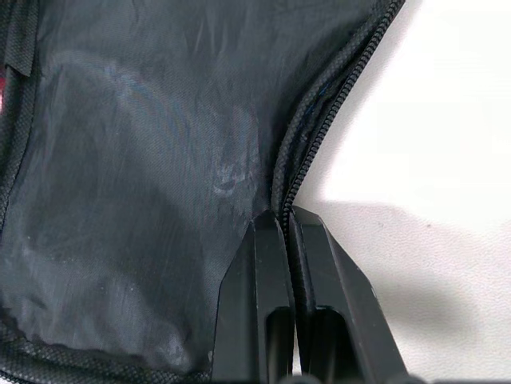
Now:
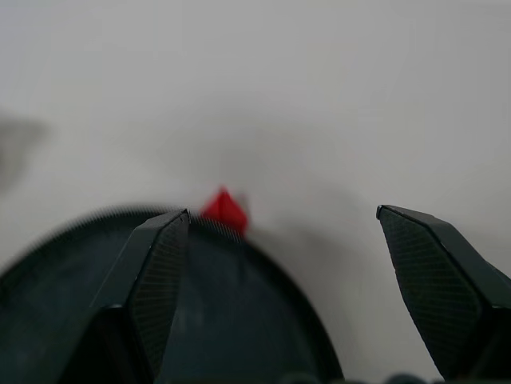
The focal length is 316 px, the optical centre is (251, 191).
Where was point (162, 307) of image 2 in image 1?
on the gripper
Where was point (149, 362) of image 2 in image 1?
on the gripper
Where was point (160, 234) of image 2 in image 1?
on the gripper
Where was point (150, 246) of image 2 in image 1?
on the gripper
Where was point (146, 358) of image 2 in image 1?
on the gripper
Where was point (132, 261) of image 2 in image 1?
on the gripper
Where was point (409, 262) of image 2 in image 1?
on the gripper
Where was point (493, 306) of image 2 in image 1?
on the gripper
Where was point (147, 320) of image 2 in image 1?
on the gripper
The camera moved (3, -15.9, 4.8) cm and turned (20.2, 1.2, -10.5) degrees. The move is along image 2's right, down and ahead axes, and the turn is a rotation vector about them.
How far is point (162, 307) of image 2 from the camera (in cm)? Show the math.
Match in image 1: it moves with the camera, so can't triangulate
Depth by eye ≈ 7.4 cm
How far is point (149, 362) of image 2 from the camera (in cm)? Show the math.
Match in image 1: it moves with the camera, so can't triangulate
Depth by eye ≈ 6.4 cm
